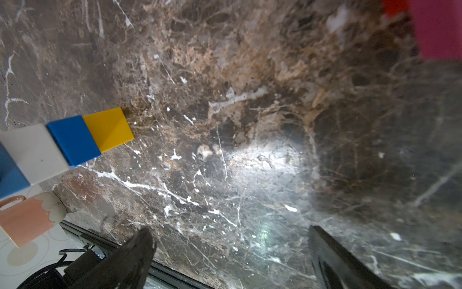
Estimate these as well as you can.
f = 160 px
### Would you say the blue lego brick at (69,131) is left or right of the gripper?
Left

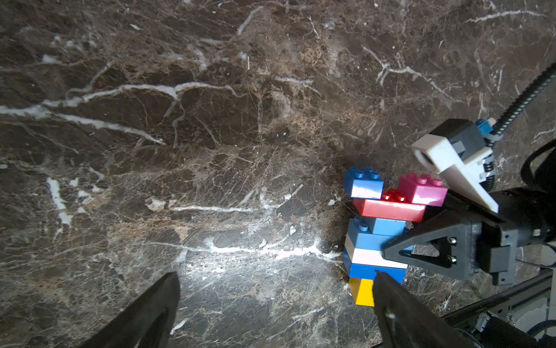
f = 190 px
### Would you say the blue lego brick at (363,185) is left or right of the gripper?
Right

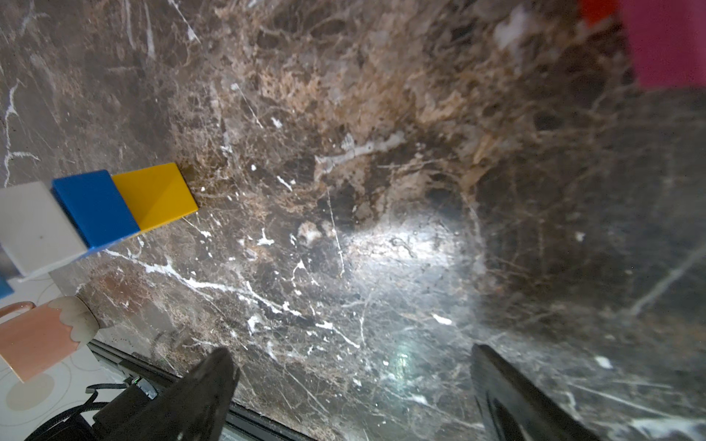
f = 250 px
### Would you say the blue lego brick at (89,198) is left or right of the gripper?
Left

